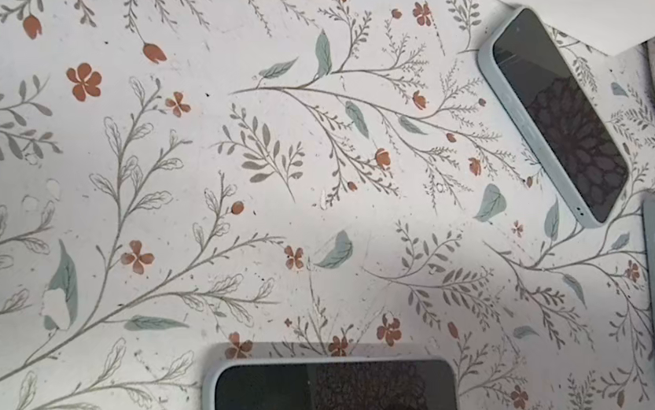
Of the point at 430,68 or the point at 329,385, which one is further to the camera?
the point at 430,68

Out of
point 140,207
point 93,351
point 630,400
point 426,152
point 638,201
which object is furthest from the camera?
point 638,201

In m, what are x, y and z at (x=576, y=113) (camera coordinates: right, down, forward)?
(0.171, -0.058, 0.424)

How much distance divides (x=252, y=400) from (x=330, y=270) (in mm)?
80

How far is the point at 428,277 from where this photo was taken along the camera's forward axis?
31.5 centimetres

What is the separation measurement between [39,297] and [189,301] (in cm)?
6.4

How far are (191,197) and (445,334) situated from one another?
0.536 feet

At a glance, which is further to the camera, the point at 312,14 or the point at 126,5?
the point at 312,14

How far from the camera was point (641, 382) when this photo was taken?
405mm

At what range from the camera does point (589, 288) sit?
39.7 cm

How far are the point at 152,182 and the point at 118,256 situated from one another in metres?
0.037

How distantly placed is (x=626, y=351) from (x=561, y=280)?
0.074 m

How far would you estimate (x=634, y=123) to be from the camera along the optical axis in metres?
0.499

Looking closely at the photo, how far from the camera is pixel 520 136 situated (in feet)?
1.301

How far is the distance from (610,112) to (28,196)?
44.5cm

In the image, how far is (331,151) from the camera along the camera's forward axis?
0.979 feet

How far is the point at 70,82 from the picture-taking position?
224 millimetres

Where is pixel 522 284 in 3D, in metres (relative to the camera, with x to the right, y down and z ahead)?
(0.118, 0.049, 0.359)

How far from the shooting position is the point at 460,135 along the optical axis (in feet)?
1.185

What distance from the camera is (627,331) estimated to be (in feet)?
1.348

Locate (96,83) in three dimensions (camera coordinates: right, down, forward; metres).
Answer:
(-0.106, -0.052, 0.232)

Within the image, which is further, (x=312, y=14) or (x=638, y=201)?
(x=638, y=201)

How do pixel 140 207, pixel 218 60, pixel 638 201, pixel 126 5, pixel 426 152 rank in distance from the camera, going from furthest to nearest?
pixel 638 201 → pixel 426 152 → pixel 218 60 → pixel 126 5 → pixel 140 207
